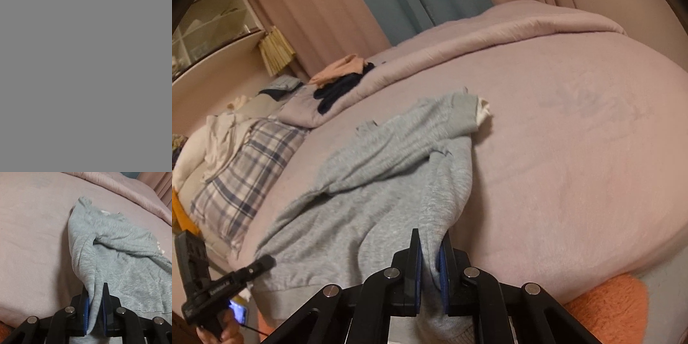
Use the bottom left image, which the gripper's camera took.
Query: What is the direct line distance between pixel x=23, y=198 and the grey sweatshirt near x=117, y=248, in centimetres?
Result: 31.2 centimetres
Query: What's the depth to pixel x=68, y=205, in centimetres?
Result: 37.9 centimetres
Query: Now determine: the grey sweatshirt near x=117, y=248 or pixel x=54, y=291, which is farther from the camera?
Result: the grey sweatshirt near x=117, y=248
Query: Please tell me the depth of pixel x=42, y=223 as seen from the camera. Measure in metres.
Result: 0.275 metres
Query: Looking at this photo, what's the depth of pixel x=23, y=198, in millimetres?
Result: 312 millimetres
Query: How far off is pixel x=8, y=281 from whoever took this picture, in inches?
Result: 6.4 inches
